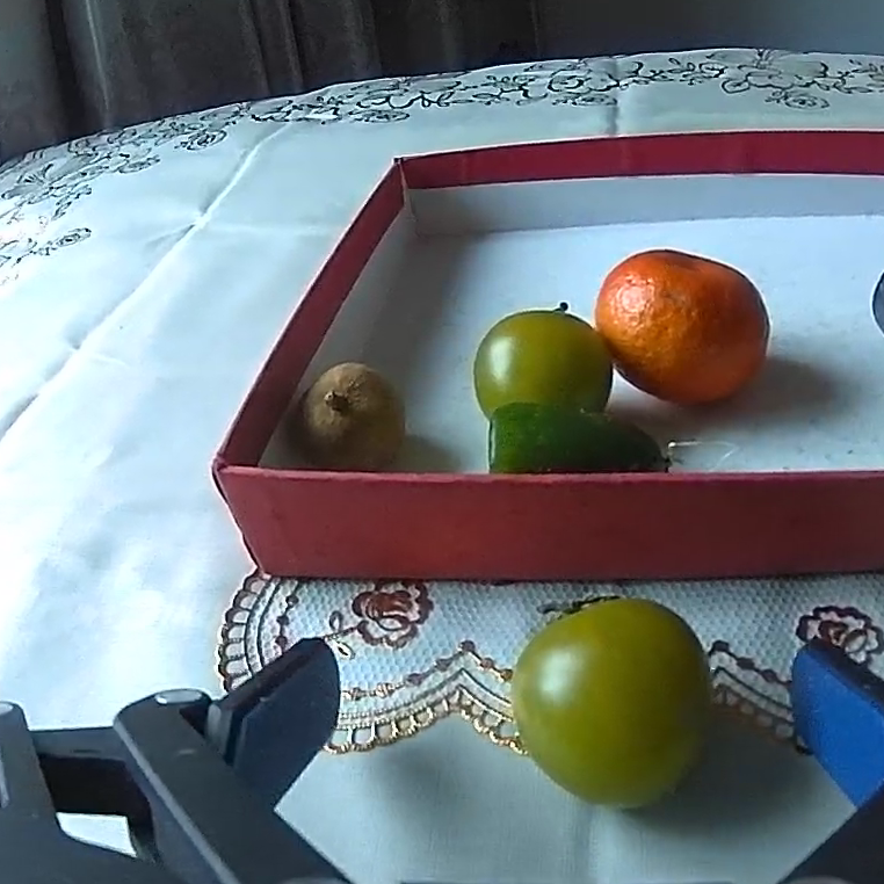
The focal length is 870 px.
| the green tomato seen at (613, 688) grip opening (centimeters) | 3 |
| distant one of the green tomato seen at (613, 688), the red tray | red tray |
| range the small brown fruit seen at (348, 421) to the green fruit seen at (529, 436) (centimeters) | 5 |
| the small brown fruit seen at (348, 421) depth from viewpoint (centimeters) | 21 |
